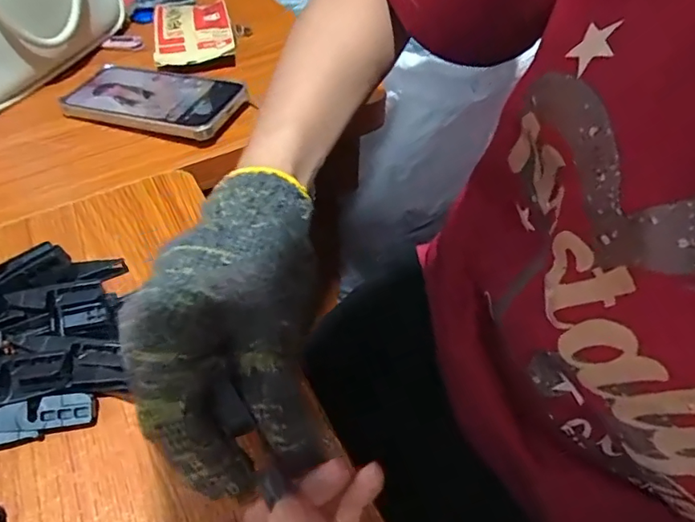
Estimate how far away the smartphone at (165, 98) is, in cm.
47.2
